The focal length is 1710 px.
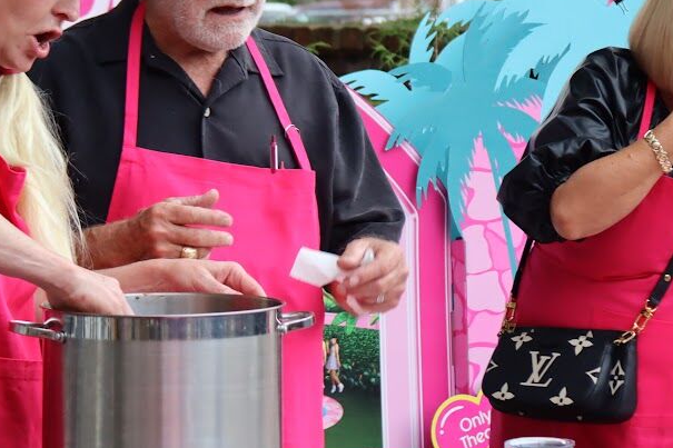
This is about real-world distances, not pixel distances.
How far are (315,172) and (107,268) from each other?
0.55m

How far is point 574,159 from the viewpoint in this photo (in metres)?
3.20

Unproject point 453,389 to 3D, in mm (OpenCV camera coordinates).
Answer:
(315, 445, 4618)

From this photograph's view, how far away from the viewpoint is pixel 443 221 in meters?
4.59

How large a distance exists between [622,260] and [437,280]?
4.56 ft

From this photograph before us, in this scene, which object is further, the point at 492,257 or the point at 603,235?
the point at 492,257

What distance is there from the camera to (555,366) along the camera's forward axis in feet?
10.7

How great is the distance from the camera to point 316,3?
28.5 m

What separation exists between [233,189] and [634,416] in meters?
0.88

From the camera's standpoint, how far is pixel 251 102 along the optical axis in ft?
10.5

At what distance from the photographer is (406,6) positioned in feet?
75.6

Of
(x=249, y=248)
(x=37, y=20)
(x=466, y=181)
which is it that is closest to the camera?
(x=37, y=20)

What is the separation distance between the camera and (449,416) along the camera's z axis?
15.0 ft

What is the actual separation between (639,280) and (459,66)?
137cm

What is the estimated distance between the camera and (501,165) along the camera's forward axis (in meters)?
4.51

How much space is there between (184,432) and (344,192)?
48.5 inches

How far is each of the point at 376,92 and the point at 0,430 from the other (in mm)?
2159

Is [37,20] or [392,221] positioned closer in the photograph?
[37,20]

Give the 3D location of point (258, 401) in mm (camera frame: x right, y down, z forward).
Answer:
(-96, 221, 2155)

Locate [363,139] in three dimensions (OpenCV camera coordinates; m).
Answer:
(0.05, -0.17, 3.34)

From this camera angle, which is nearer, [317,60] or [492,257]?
[317,60]

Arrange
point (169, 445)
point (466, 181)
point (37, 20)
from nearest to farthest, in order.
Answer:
1. point (169, 445)
2. point (37, 20)
3. point (466, 181)

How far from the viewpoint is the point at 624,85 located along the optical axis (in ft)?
10.9
